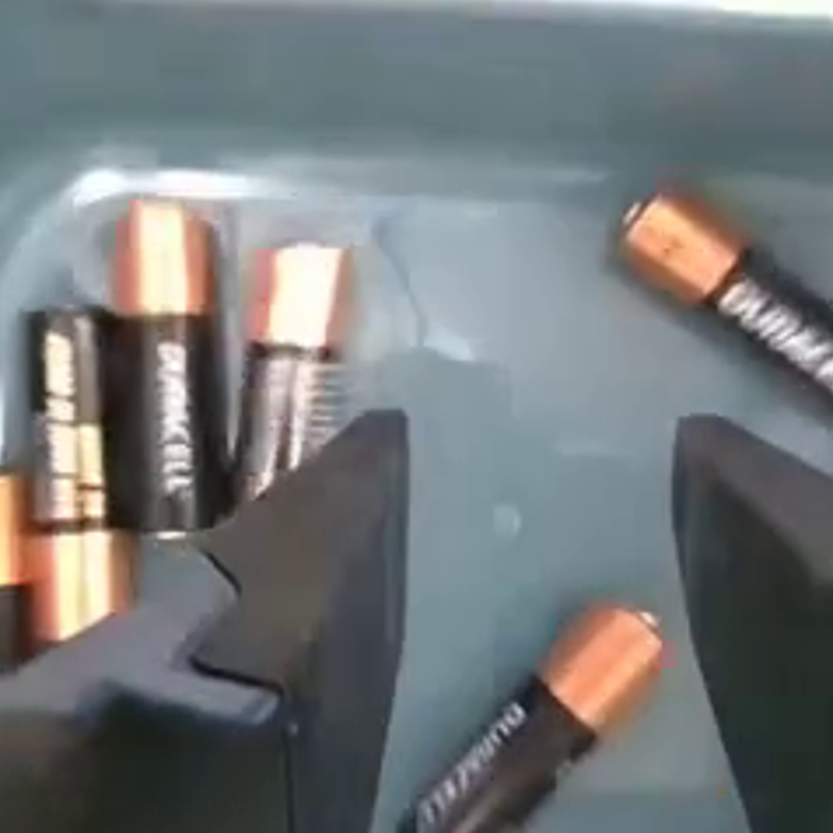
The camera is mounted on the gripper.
<question>Kindly provide the distance between the black-and-copper battery at 589,684 and the copper-topped battery at 162,267.
A) 15.4 inches B) 7.3 inches C) 3.5 inches</question>
<answer>C)</answer>
<question>Before I do anything, I need to know how wide the copper-topped battery at 162,267 is.</question>
<answer>0.6 inches</answer>
